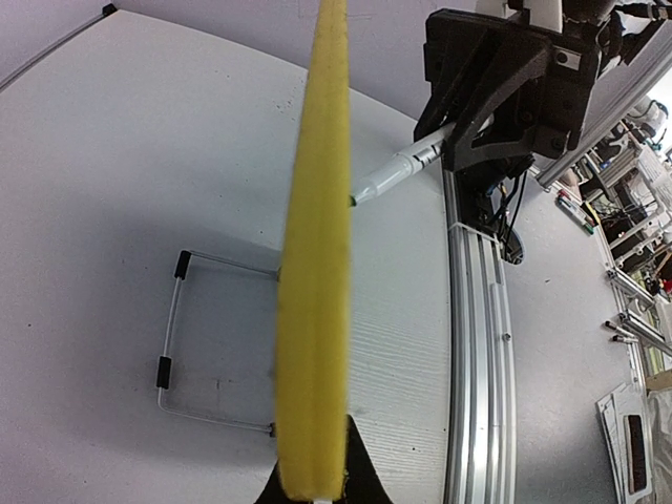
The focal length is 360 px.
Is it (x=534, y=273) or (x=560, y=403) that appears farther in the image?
(x=534, y=273)

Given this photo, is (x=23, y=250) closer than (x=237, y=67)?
Yes

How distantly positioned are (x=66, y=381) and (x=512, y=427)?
47.4cm

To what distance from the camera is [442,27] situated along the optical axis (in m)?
0.164

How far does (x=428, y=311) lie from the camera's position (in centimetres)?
41.8

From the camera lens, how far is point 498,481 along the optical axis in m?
0.310

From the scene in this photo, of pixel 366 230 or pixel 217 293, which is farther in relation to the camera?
pixel 366 230

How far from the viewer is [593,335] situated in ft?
1.728

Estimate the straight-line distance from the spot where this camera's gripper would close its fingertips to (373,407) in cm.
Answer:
25.9

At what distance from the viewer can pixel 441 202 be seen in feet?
1.791

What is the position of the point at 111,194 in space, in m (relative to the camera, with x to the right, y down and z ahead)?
(-0.233, -0.055, 0.337)

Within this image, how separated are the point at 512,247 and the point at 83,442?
2.043 ft

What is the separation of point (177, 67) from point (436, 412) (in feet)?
1.974

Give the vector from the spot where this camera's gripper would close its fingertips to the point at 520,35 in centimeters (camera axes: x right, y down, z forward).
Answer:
(9.2, -15.2, 4.0)

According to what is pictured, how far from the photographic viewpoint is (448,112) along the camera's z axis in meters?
0.146

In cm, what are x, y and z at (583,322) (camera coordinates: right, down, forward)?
(47.1, 14.2, 53.1)

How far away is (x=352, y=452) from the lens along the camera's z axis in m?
0.072

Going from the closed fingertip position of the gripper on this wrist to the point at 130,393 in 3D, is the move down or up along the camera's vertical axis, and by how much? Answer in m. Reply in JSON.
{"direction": "down", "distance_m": 0.071}

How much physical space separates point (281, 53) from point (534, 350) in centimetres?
67.4

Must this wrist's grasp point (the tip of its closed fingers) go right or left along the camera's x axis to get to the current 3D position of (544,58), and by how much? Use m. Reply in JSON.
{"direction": "right", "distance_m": 0.103}

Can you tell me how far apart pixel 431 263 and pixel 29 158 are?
529 mm

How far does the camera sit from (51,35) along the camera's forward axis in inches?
16.77

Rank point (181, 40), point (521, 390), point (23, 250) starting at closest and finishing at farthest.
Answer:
point (23, 250)
point (521, 390)
point (181, 40)

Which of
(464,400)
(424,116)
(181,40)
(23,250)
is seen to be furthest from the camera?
(181,40)

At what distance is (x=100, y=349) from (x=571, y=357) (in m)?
0.636

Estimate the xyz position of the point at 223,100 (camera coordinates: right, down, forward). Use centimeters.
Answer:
(-15.3, -21.4, 48.2)

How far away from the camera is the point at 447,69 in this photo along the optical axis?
14.5 cm
